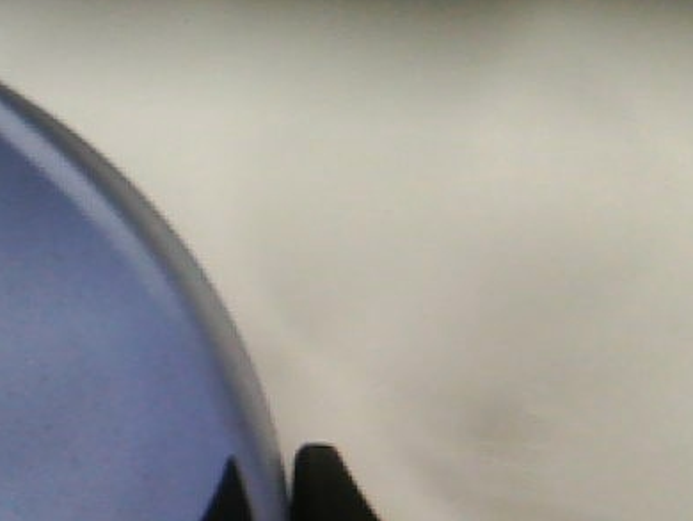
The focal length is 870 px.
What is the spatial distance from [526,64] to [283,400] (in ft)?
0.582

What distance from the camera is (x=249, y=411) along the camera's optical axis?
120 millimetres

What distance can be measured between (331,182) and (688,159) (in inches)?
4.43

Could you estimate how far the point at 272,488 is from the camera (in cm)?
9.9

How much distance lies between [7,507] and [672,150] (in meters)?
0.216

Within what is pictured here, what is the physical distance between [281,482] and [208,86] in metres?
0.207

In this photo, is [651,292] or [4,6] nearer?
[4,6]

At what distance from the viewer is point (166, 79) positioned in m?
0.288

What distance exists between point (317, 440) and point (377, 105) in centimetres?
16.5

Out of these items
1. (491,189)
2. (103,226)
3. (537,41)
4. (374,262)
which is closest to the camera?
(103,226)

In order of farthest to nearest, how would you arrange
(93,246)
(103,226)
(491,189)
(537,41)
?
(491,189) → (537,41) → (93,246) → (103,226)

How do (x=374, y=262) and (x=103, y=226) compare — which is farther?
(x=374, y=262)

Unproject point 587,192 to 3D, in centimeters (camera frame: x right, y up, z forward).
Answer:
(7.8, 2.2, 29.0)

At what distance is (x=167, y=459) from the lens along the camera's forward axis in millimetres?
152

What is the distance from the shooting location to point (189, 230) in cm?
32.6

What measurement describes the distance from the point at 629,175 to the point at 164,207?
0.530 ft

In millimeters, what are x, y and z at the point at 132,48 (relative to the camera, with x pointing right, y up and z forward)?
(-70, 70, 284)

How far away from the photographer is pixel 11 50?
0.959ft

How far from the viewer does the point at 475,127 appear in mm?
281

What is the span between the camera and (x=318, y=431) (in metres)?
0.378

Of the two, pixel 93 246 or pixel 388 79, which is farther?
pixel 388 79

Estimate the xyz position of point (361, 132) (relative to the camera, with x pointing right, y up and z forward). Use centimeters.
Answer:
(0.5, 4.2, 28.7)

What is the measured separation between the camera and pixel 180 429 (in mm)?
149
